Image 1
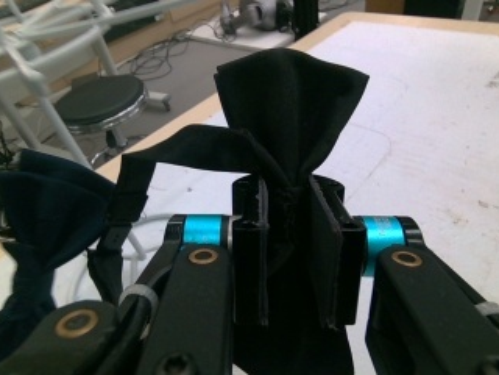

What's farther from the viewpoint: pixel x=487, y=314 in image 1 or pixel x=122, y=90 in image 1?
Pixel x=122, y=90 in image 1
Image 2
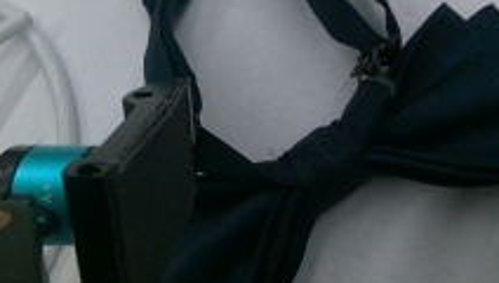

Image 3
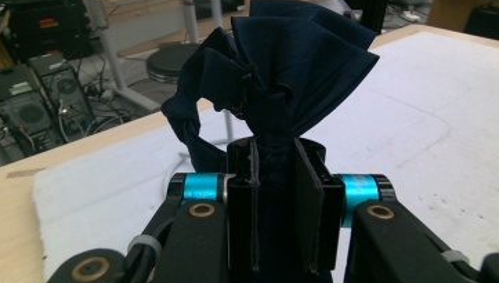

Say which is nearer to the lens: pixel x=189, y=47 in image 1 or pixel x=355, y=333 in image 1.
Pixel x=355, y=333 in image 1
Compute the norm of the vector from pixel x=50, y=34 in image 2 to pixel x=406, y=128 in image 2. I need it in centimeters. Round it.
Roughly 12cm
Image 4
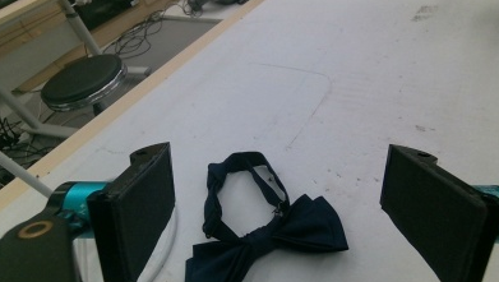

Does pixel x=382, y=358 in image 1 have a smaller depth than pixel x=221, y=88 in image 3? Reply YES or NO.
YES
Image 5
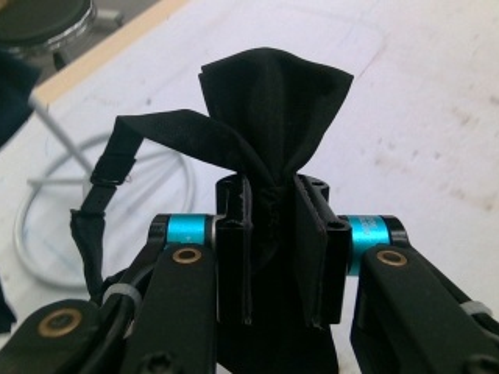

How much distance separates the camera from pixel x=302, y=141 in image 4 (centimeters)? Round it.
Roughly 28cm
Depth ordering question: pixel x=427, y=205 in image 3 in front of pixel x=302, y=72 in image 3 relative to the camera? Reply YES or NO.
NO
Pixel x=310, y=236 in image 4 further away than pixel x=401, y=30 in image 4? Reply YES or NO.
NO
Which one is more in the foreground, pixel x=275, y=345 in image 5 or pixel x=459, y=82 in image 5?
Pixel x=275, y=345 in image 5
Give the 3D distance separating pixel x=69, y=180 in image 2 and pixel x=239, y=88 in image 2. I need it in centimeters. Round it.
Roughly 8cm
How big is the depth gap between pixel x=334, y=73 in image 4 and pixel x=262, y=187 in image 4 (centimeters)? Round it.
Roughly 10cm
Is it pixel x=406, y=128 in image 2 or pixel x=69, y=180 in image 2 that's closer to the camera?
Pixel x=69, y=180 in image 2
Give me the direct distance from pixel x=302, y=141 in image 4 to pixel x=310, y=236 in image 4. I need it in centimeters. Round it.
Roughly 11cm
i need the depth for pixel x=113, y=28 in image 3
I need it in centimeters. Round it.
Roughly 164cm
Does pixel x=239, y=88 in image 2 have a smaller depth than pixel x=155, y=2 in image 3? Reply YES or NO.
YES
